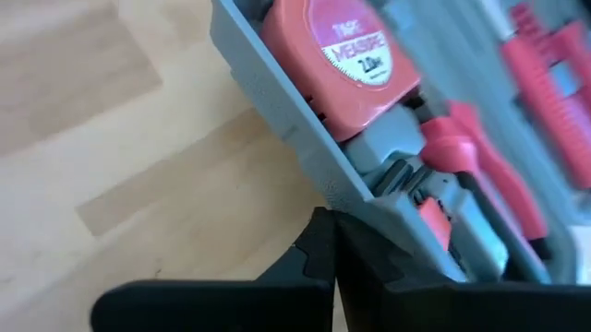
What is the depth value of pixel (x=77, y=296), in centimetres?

11.4 cm.

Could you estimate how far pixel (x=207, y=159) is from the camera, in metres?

0.141 m.

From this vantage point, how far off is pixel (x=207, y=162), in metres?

0.141 m.

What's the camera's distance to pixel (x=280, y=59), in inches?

3.6 in.

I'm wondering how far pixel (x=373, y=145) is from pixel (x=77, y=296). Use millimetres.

125 mm.

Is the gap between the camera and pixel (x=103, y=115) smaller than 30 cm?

Yes.

